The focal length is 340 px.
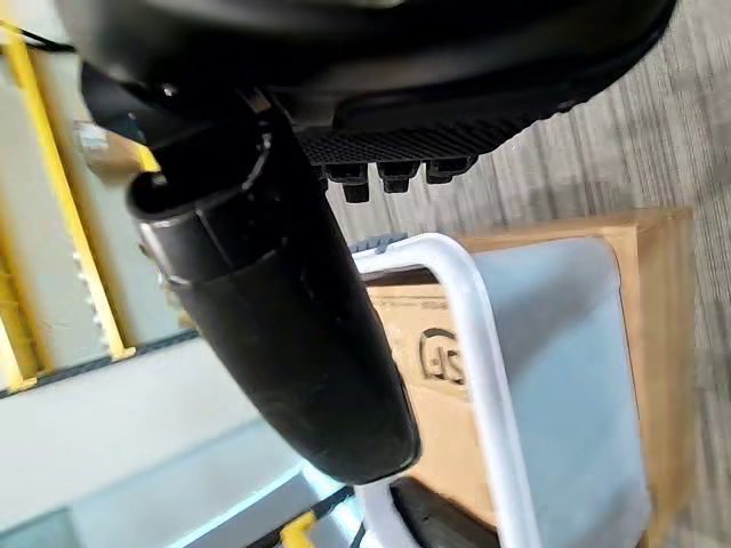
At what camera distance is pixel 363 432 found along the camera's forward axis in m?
0.08

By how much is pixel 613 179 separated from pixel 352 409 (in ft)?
2.14

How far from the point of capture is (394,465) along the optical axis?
0.309 ft

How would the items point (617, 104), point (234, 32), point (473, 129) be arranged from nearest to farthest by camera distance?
point (234, 32), point (473, 129), point (617, 104)

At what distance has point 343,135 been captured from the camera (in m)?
0.07

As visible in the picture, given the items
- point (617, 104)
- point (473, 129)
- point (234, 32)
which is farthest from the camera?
point (617, 104)

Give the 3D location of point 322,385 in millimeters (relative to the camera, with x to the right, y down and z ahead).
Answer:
(-9, 22, 73)

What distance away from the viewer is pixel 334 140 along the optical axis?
0.235 ft

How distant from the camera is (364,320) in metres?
0.07

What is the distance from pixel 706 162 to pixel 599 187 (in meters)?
0.13

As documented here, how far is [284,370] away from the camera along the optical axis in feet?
0.23

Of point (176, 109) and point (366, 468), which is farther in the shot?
point (366, 468)

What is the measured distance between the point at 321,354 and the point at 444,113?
50 millimetres

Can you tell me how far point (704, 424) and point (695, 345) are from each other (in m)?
0.13

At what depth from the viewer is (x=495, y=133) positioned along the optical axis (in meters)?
0.07

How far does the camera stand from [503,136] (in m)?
0.07

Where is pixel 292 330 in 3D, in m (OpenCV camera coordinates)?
(-0.013, 0.009, 0.065)

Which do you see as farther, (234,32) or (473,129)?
(473,129)

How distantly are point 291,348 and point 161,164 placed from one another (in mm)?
38

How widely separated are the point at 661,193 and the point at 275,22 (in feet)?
2.15

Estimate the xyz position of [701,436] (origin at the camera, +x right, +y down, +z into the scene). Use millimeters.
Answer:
(538, 246, 538)

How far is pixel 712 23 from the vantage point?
16.49 inches

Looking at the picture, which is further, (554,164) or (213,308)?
(554,164)
